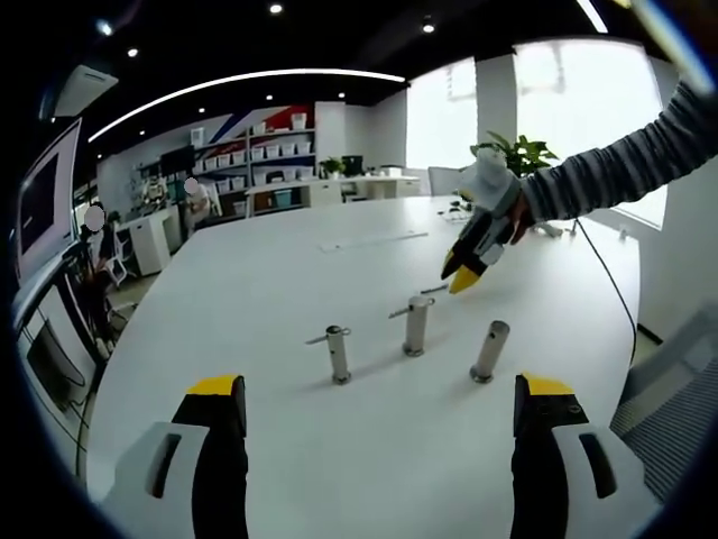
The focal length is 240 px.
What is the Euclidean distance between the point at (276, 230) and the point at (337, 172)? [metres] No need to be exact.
~2.80 m
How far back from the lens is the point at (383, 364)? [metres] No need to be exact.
~0.23 m
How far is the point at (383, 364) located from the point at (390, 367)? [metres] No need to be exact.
~0.01 m
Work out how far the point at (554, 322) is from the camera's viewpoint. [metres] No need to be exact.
~0.27 m
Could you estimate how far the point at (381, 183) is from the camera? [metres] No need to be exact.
~3.55 m
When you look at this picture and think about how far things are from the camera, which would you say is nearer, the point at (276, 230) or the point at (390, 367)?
the point at (390, 367)
